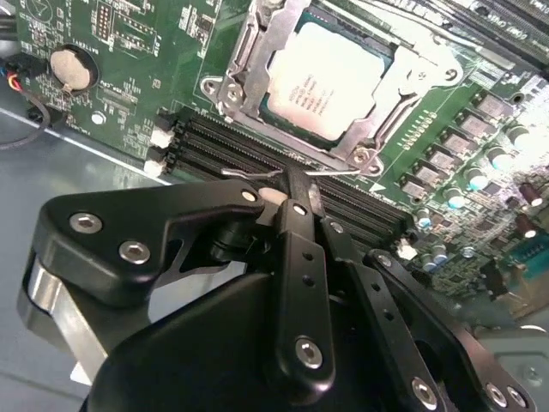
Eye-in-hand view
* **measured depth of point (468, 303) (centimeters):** 23.0
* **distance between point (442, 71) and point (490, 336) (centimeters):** 14.3
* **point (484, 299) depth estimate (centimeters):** 21.8
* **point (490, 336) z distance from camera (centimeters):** 18.4
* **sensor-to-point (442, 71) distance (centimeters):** 14.5
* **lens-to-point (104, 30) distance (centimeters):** 15.9
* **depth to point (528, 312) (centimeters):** 19.1
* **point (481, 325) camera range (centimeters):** 19.8
